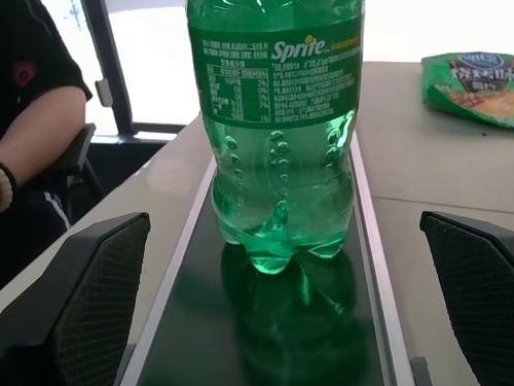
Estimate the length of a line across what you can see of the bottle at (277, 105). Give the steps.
True span ≈ 5.9 cm
Edge pixels: (202, 105), (357, 105)
Span in pixels = 357 - 202 = 155 px
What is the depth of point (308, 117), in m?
0.14
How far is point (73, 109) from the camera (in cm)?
61.5
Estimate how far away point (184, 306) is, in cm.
17.2
